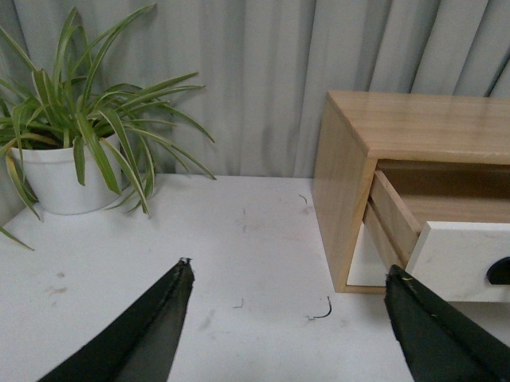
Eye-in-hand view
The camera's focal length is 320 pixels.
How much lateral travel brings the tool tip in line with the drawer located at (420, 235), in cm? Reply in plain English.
About 12 cm right, I think.
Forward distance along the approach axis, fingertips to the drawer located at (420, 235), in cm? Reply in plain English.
Still 12 cm.
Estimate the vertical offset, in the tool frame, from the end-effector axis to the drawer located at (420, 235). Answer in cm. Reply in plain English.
The gripper should go 8 cm down.
